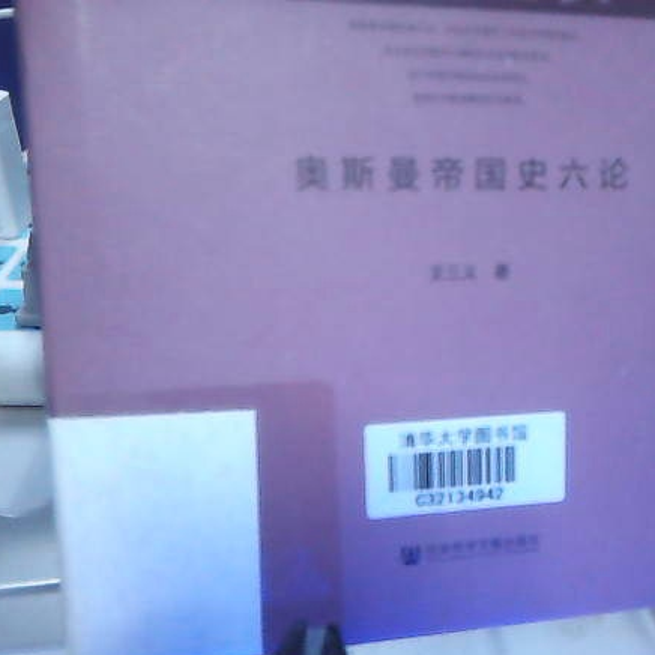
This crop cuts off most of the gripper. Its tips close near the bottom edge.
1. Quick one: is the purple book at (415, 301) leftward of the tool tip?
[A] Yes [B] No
B
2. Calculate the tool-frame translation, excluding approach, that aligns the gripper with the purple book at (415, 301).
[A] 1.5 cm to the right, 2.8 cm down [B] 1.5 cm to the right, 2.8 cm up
B
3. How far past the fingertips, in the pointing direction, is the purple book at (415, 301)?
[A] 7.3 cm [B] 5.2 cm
B
